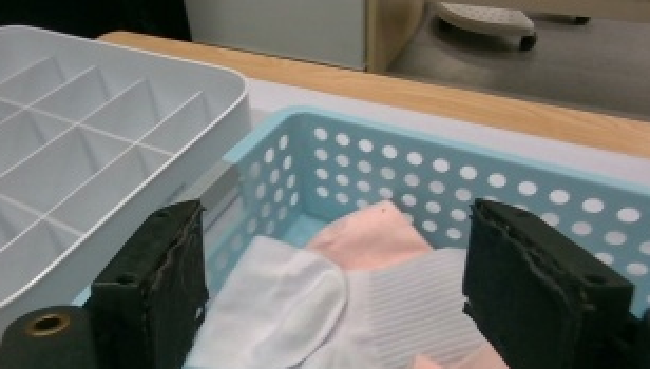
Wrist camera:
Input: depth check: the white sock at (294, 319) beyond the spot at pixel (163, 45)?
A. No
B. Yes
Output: A. No
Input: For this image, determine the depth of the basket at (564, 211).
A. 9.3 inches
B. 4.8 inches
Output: A. 9.3 inches
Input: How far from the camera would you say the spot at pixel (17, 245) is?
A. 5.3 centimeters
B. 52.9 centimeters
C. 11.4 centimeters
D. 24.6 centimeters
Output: D. 24.6 centimeters
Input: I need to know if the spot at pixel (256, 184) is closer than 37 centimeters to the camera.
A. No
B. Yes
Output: B. Yes
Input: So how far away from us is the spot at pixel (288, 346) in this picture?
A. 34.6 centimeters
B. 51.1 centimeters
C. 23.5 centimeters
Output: C. 23.5 centimeters
